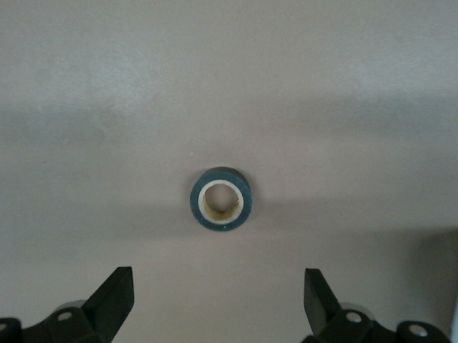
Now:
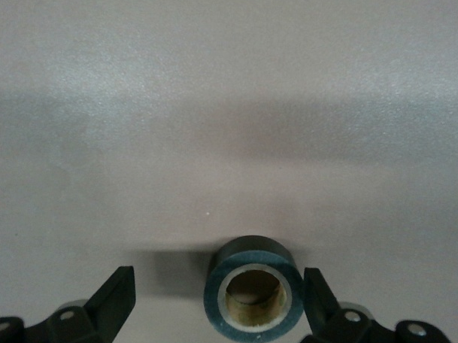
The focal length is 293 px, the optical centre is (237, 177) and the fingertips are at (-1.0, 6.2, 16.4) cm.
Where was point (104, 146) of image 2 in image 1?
[126, 114]
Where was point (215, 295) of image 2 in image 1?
[196, 201]
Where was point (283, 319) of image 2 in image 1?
[239, 215]
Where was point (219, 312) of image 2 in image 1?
[200, 211]
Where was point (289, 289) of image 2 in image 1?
[241, 197]
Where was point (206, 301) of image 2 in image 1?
[191, 204]
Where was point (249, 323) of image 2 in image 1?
[218, 218]
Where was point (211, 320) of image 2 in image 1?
[195, 216]
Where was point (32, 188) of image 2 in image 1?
[82, 143]
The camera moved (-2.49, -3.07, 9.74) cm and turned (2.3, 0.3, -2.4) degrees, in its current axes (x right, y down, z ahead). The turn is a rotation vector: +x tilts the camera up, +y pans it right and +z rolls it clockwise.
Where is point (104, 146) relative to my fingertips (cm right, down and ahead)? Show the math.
In image 1: (126, 114)
Lens distortion: small
Corrected for the turn = (126, 114) rotated by (-2.3, -0.3, 2.4) degrees = (128, 122)
Disparity in x = 128 - 104 = 24 px
Pixels from centre = 128 - 237 = -109 px
Depth = (focal length * move right - pixels from centre * move ahead) / disparity = (293 * (-2.49) - (-109) * 9.74) / 24 = (-729.57 - (-1061.66)) / 24 = 332.09 / 24 = 13.8 cm
Right of the camera = (x - centre x) * depth / focal length = (104 - 237) * 13.8 / 293 = -6.3 cm
Down from the camera = (y - centre y) * depth / focal length = (146 - 177) * 13.8 / 293 = -1.5 cm
Offset = (right, down, depth) - fingertips = (-6.3, -1.5, 13.8) - (-1.0, 6.2, 16.4) = (-5.3, -7.7, -2.6) cm
If I closed now, would that point be between the fingertips? no
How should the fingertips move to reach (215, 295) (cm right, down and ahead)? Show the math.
In image 1: (196, 201)
Lens distortion: small
Corrected for the turn = (196, 201) rotated by (-2.3, -0.3, 2.4) degrees = (193, 211)
Disparity in y = 211 - 295 = -84 px
Pixels from centre = 211 - 177 = 34 px
Depth = (focal length * move down - pixels from centre * move ahead) / disparity = (293 * (-3.07) - 34 * 9.74) / (-84) = (-899.51 - 331.16) / (-84) = -1230.67 / (-84) = 14.7 cm
Right of the camera = (x - centre x) * depth / focal length = (215 - 237) * 14.7 / 293 = -1.1 cm
Down from the camera = (y - centre y) * depth / focal length = (295 - 177) * 14.7 / 293 = 5.9 cm
Offset = (right, down, depth) - fingertips = (-1.1, 5.9, 14.7) - (-1.0, 6.2, 16.4) = (-0.1, -0.3, -1.7) cm
If I closed now, would that point be between the fingertips? yes
